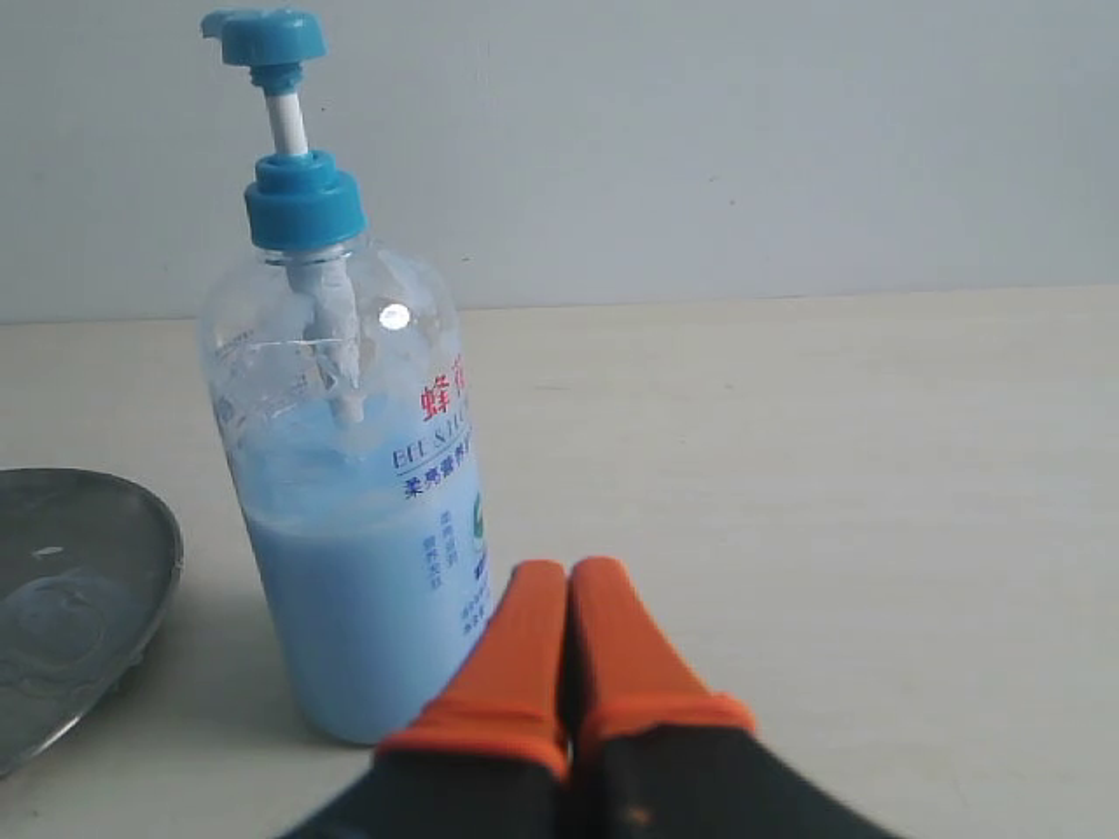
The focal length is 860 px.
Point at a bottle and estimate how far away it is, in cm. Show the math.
Location: (333, 348)
Edge pixels: (211, 389), (460, 354)
Apparent span = sqrt((460 - 211)**2 + (389 - 354)**2) = 251 px
Actual span ~ 8.2 cm
Distance from the camera = focal length * actual span / apparent span = 860 * 8.2 / 251 = 28.1 cm
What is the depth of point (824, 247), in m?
0.67
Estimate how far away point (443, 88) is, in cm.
62.3
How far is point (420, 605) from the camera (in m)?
0.31
